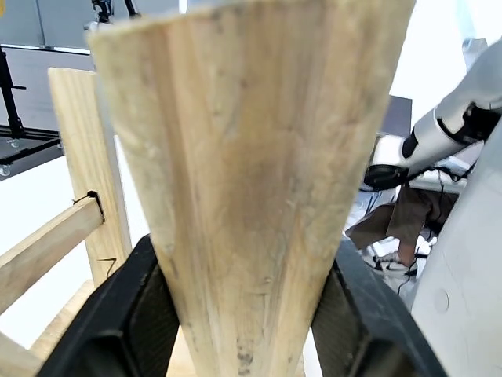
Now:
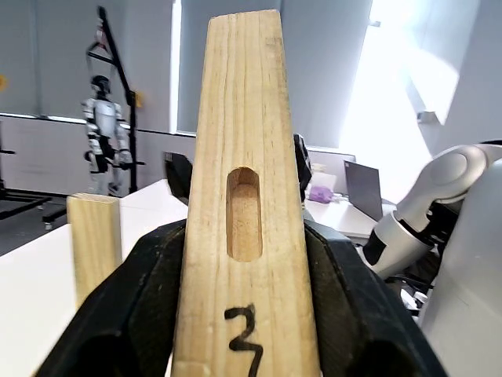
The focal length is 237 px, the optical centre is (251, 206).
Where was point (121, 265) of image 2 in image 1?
on the gripper
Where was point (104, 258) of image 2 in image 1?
[94, 141]
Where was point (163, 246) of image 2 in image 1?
on the gripper
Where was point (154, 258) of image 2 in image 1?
on the gripper
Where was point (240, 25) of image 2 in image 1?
out of view
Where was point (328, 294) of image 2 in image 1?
on the gripper
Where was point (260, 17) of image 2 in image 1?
out of view
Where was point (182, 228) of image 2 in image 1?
on the gripper
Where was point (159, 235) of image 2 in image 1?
on the gripper
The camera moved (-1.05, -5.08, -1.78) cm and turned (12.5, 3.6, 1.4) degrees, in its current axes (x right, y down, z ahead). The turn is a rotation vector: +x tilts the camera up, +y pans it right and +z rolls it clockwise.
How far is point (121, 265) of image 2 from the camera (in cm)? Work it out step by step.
Same point in image 1: it moves with the camera, so can't triangulate
Estimated depth ≈ 6.1 cm
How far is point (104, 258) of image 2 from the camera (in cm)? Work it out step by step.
Same point in image 1: (94, 141)
Lens distortion: small
Without the rotation = (94, 141) rotated by (-12.5, -3.6, -1.4) degrees = (77, 197)
Shift in y = 197 - 258 = -61 px
Pixels from centre = 197 - 206 = -9 px
Depth = (focal length · move down - pixels from centre · move ahead) / shift = (237 · (-5.08) - (-9) · (-1.78)) / (-61) = (-1203.96 - 16.02) / (-61) = -1219.98 / (-61) = 20.0 cm
